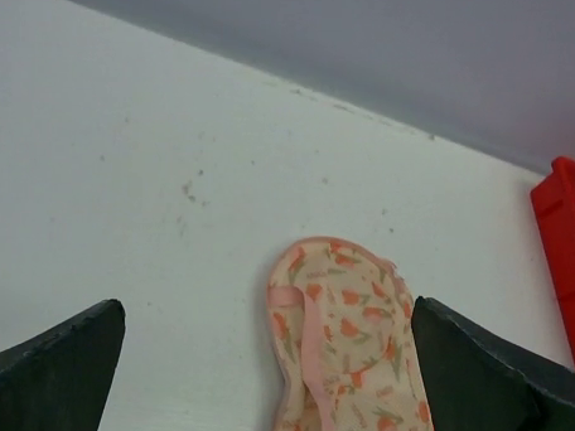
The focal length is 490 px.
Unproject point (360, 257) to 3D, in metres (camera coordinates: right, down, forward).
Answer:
(0.084, 0.049, 0.564)

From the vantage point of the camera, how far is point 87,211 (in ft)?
1.611

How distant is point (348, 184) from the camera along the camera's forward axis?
0.648m

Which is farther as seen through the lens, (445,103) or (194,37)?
(445,103)

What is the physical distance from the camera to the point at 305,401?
1.466ft

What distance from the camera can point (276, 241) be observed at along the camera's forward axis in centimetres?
55.8

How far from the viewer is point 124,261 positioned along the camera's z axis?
1.570ft

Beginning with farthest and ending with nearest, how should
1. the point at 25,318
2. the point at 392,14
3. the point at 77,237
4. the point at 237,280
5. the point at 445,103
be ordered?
the point at 445,103 → the point at 392,14 → the point at 237,280 → the point at 77,237 → the point at 25,318

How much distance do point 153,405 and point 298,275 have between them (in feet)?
0.615

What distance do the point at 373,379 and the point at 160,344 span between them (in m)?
0.213

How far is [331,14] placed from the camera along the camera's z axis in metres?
0.654

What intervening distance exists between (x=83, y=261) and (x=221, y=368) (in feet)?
0.536

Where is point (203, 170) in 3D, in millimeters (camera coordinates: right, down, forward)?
(-96, -51, 569)

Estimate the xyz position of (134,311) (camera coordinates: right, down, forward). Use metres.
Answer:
(-0.142, 0.090, 0.457)

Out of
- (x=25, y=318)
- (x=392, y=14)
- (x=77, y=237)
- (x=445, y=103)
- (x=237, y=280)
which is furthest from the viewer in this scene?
(x=445, y=103)

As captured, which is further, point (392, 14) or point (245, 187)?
point (392, 14)

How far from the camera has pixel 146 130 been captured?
0.569 m

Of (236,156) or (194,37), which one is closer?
(236,156)

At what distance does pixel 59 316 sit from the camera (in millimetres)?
431

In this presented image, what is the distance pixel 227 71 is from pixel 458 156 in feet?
1.246

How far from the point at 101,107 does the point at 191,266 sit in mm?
214

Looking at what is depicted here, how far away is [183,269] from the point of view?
49.8 centimetres

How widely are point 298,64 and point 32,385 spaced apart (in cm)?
67.3
